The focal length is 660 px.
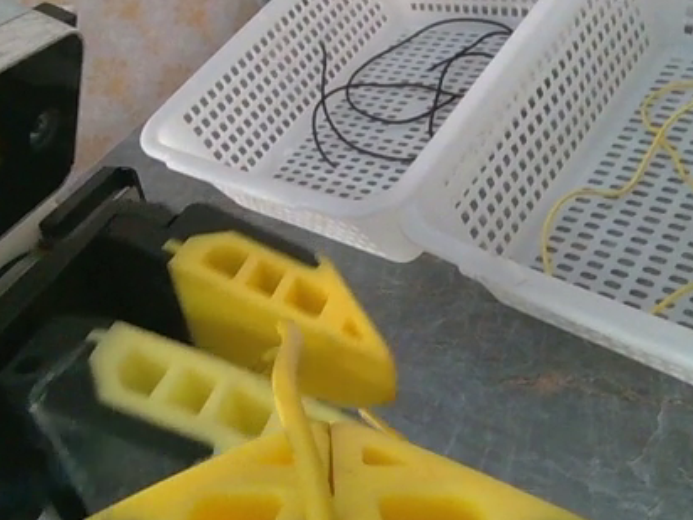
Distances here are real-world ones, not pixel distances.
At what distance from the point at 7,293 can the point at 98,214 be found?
35 millimetres

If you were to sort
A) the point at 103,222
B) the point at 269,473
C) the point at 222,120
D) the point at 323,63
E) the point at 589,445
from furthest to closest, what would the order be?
the point at 323,63
the point at 222,120
the point at 589,445
the point at 103,222
the point at 269,473

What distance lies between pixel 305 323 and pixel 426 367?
279 mm

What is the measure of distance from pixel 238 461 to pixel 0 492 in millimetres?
102

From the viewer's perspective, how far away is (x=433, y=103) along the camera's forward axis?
0.567 meters

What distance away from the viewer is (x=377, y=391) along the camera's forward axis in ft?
0.551

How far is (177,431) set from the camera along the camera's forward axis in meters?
0.130

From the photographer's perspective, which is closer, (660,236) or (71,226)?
(71,226)

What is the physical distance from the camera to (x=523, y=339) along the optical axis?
16.43 inches

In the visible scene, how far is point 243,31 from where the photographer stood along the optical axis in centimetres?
56.3

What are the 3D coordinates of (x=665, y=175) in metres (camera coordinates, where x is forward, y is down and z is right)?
(0.448, -0.058, 0.218)

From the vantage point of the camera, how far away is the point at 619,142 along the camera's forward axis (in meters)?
0.479

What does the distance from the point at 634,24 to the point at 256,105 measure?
31.7 centimetres

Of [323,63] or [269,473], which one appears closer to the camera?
[269,473]

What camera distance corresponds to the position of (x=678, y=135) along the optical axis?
46.5 cm

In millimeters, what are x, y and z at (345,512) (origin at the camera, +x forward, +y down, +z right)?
(69, 26, 0)

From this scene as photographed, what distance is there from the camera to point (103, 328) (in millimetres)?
144

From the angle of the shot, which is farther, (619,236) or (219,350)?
(619,236)

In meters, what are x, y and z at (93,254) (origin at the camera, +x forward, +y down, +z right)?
(0.166, -0.001, -0.064)

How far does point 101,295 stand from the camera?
0.170 meters

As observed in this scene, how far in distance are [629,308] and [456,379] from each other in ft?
0.474

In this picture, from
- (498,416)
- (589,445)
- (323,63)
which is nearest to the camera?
(589,445)

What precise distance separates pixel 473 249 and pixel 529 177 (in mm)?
136
